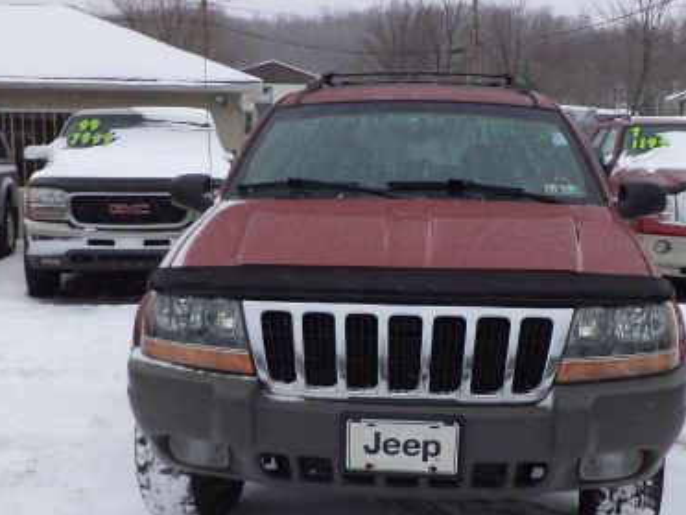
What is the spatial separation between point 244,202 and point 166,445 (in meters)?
1.05

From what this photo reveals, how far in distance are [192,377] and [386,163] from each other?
57.4 inches

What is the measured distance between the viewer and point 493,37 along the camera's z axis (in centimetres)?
4692

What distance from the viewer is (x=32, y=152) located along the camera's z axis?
409 inches

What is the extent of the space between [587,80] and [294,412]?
2438 inches

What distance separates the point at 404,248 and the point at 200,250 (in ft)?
2.27

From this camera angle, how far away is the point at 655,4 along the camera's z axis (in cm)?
3108

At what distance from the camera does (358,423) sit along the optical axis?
8.75 feet

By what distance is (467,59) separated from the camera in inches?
1684

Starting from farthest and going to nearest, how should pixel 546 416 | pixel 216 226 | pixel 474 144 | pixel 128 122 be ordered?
1. pixel 128 122
2. pixel 474 144
3. pixel 216 226
4. pixel 546 416

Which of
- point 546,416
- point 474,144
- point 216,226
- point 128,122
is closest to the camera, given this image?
point 546,416

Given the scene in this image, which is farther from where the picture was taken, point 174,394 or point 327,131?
point 327,131

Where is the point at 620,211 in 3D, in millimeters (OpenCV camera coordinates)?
(1193, -197, 3970)

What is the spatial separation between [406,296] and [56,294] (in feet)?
23.9

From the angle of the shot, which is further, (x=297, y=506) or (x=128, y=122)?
(x=128, y=122)

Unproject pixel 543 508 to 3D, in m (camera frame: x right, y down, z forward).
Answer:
(0.83, 1.04, 3.76)

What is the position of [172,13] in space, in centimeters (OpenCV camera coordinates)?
(-1068, -1521, 5949)

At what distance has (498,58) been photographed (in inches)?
1826

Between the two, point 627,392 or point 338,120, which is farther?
point 338,120

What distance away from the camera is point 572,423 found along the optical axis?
2668 millimetres

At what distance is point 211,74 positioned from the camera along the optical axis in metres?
18.2

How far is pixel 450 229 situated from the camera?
311cm

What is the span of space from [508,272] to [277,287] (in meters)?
0.69
